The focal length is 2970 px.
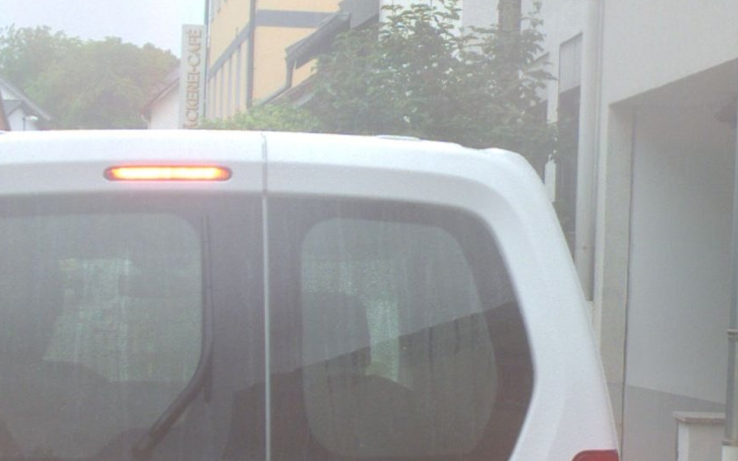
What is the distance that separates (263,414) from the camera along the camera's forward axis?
555cm

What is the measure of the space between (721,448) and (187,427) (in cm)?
1036

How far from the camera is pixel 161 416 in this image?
18.1 ft

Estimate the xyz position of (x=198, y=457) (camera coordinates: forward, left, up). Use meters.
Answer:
(5.49, 0.31, -0.42)

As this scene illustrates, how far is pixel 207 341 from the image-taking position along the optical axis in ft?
18.1

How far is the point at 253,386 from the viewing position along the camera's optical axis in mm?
5584

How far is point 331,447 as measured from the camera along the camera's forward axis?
18.0 feet

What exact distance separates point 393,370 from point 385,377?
2cm

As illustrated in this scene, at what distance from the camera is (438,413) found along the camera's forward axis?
5579 millimetres

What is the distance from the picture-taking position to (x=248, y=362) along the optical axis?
5.51m

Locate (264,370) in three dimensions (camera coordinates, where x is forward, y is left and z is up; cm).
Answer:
(553, 19, -26)

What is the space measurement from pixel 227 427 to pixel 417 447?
1.17 feet

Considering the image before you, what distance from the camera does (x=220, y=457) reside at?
545 cm

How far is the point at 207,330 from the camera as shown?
18.1ft

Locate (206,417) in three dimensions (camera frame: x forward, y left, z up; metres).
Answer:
(5.52, 0.30, -0.34)
